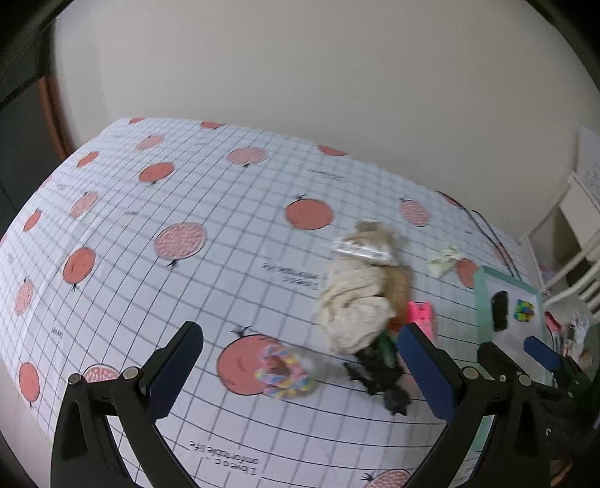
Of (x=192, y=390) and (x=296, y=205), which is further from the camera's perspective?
(x=296, y=205)

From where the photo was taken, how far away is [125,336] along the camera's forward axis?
0.19m

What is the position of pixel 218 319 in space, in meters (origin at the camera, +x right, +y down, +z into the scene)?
(-0.084, 0.064, 0.227)

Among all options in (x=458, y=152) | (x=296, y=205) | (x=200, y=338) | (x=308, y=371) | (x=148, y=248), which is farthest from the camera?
(x=458, y=152)

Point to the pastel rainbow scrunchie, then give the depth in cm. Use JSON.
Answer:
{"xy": [284, 371], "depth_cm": 18.1}

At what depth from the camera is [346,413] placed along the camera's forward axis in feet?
0.62

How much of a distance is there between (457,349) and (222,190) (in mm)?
414

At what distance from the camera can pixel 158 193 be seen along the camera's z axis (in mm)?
311

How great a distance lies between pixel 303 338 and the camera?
0.754 feet

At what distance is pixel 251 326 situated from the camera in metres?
0.23

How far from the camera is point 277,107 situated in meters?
0.45

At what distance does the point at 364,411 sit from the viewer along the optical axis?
192mm

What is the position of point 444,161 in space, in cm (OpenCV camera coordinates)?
(34.5, -23.2, 43.4)

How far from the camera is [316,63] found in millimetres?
352

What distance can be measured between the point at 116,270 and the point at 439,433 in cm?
45.1

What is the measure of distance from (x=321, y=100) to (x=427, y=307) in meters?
0.45

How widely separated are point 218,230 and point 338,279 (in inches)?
6.59

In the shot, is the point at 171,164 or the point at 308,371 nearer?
the point at 308,371
